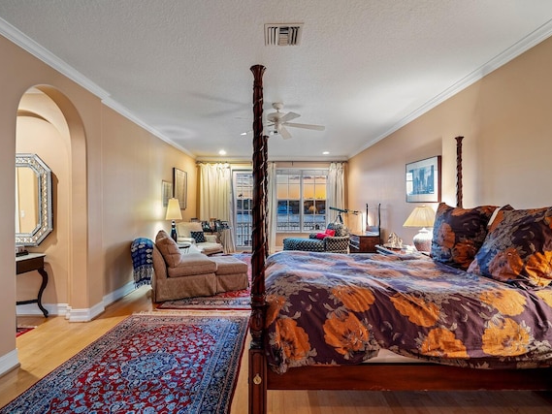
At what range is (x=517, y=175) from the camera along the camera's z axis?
247 centimetres

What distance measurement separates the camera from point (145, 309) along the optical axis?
137 inches

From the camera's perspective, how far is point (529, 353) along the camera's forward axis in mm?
1566

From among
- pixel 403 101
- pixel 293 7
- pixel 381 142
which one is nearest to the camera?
pixel 293 7

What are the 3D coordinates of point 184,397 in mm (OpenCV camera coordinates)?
(-595, 1236, 1881)

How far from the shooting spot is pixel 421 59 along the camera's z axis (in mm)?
2659

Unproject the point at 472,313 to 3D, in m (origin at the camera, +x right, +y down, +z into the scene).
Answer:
(1.04, 0.56, 1.55)

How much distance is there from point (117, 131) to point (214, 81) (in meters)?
1.69

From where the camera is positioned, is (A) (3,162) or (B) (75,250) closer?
(A) (3,162)

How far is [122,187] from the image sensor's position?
157 inches

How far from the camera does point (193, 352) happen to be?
8.03 feet

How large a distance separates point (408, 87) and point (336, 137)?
7.70 feet

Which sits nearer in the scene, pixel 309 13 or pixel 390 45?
pixel 309 13

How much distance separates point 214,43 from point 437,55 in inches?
75.9

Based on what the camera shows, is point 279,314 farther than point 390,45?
No

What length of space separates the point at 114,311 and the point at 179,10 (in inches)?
127

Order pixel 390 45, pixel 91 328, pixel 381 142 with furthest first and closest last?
pixel 381 142 → pixel 91 328 → pixel 390 45

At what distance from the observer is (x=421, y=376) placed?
1.64m

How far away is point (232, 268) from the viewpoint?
4203 mm

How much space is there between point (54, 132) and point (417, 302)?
3.95 meters

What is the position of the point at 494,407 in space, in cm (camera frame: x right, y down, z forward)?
(136, 126, 185)

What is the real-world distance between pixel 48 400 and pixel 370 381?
6.60 feet

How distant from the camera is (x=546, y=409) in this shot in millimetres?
1817
